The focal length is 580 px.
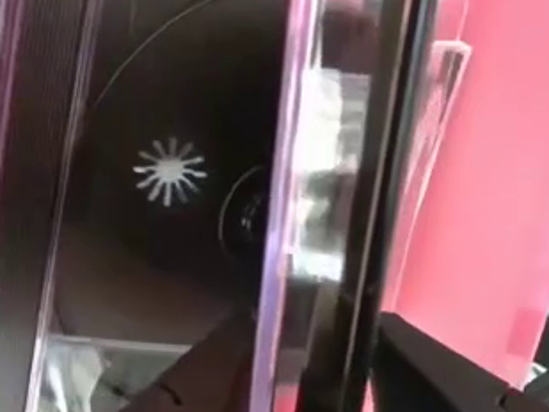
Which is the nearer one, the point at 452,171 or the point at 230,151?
the point at 230,151

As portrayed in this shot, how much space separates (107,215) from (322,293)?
51 mm

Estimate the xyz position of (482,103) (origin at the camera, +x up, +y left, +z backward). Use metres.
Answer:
(0.032, -0.066, -0.185)

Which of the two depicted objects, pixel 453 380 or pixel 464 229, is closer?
pixel 453 380

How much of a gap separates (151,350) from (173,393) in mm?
63

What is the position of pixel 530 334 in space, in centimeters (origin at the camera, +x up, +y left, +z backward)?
(-4.4, -8.7, -19.5)

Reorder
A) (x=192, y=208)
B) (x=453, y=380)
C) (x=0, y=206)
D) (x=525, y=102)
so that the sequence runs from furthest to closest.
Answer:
(x=525, y=102), (x=192, y=208), (x=0, y=206), (x=453, y=380)

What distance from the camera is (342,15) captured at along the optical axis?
0.265ft

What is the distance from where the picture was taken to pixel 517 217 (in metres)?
0.19

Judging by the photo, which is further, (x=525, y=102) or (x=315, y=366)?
(x=525, y=102)

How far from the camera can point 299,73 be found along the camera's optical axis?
3.23 inches

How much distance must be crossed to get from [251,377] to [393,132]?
0.129 feet

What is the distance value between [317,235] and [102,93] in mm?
51

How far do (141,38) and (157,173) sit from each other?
0.03 m

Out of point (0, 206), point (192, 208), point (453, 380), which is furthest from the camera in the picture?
point (192, 208)

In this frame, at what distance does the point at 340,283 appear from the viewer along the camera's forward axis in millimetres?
87

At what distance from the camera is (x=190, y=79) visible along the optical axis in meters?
0.12

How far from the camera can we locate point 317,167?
84 millimetres

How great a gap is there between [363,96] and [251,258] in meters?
0.06

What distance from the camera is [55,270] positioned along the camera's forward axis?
0.368ft

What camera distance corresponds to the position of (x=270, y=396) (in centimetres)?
8.7

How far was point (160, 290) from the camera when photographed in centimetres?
12.8

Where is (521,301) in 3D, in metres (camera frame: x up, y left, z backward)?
(-0.032, -0.084, -0.194)
